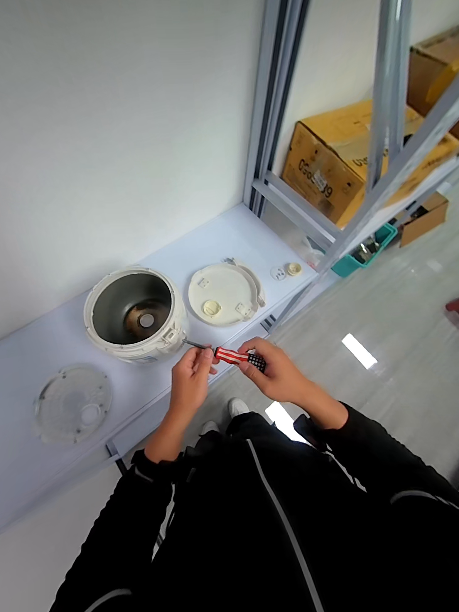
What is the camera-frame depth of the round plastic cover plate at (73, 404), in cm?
54.9
